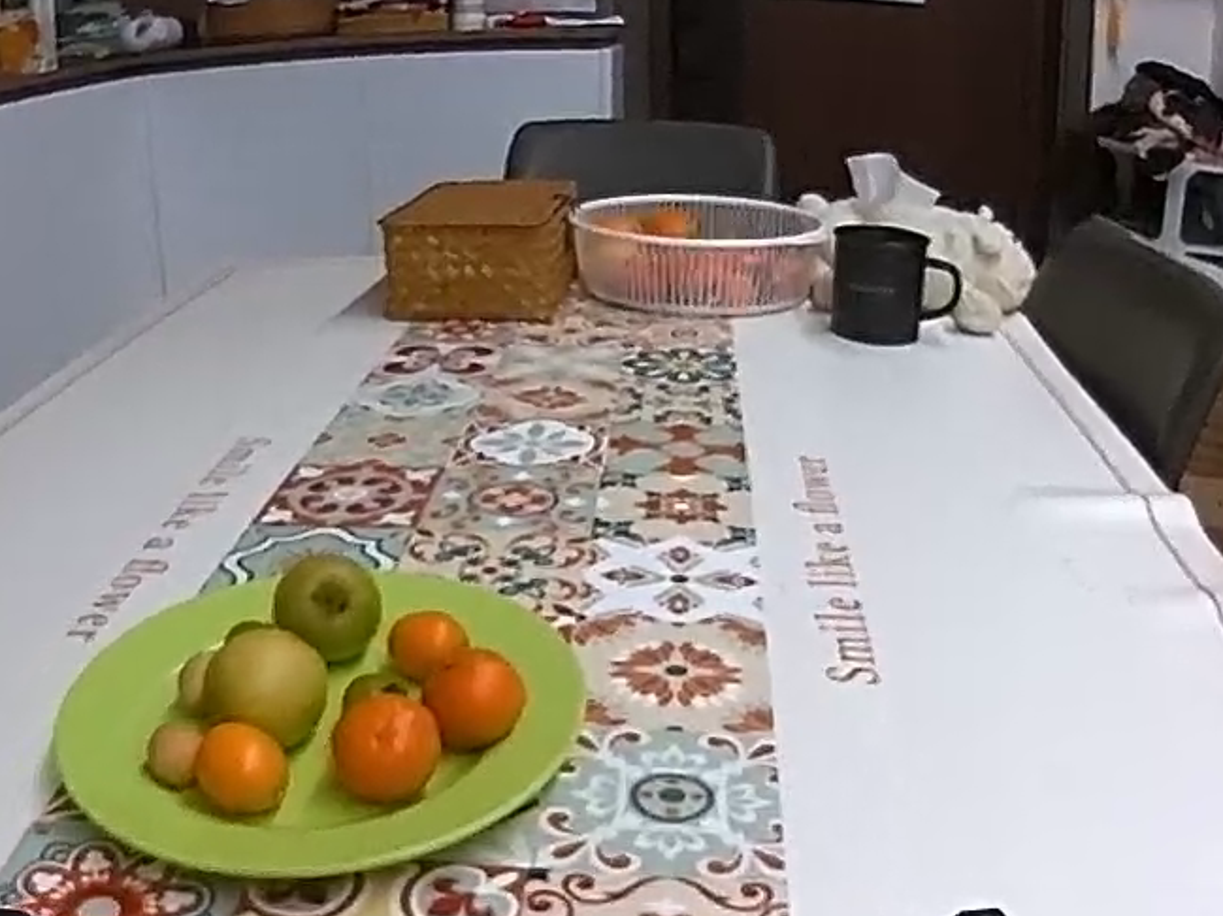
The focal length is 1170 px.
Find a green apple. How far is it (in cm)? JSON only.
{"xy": [330, 605], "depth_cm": 50.5}
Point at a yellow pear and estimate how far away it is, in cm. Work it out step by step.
Location: (264, 681)
Endpoints: (205, 663), (327, 702)
Apparent size = sqrt((327 - 205)^2 + (702 - 663)^2) = 128 px
Real size: about 5.1 cm
Depth = focal length * real size / apparent size = 1170 * 5.1 / 128 = 46.6 cm
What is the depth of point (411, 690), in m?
0.50
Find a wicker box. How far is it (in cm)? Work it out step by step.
Location: (481, 247)
Endpoints: (381, 251), (571, 251)
Apparent size = 571 - 381 = 190 px
Real size: about 17.5 cm
Depth = focal length * real size / apparent size = 1170 * 17.5 / 190 = 107.8 cm
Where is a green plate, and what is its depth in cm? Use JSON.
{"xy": [477, 800], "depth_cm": 41.5}
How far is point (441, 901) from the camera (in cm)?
39.3
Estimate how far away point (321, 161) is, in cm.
206.5
